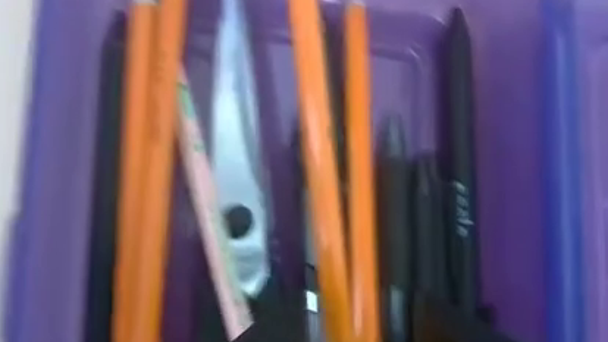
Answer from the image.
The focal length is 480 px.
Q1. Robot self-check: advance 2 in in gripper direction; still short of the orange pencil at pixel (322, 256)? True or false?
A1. False.

